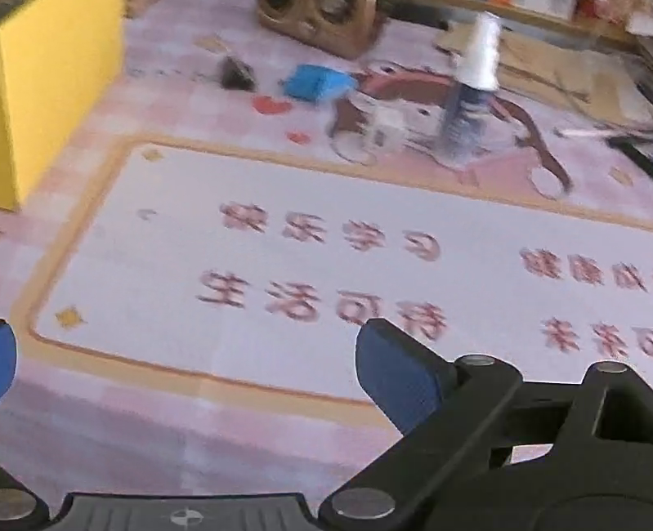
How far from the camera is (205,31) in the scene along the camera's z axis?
58.4 cm

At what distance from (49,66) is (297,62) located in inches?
10.88

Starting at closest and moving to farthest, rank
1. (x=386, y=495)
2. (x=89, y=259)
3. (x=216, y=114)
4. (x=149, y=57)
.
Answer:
(x=386, y=495)
(x=89, y=259)
(x=216, y=114)
(x=149, y=57)

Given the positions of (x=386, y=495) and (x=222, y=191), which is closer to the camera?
(x=386, y=495)

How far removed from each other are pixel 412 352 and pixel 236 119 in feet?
1.24

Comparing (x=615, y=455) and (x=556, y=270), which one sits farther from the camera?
(x=556, y=270)

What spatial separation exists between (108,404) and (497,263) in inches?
9.88

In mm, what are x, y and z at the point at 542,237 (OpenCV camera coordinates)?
(155, -16, 416)

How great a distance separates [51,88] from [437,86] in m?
0.37

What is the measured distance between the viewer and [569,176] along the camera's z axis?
48.9 cm

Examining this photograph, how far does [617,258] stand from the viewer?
41.4 centimetres

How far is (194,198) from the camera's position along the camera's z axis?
37.9 centimetres

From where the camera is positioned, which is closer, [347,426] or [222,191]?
[347,426]

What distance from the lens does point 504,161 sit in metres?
0.48

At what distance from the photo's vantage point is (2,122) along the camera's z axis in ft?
0.95

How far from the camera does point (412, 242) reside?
386mm

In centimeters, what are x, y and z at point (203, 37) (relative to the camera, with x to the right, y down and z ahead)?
(-11.8, -22.6, 56.9)

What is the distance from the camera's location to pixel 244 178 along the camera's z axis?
0.40m

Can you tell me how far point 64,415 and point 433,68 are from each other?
1.655 ft

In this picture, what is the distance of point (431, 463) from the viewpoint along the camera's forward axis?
7.0cm

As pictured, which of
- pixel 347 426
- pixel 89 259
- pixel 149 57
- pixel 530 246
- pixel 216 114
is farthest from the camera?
pixel 149 57

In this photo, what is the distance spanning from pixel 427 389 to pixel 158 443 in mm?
178

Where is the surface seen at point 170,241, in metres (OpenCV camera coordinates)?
(-0.090, -0.014, 0.345)
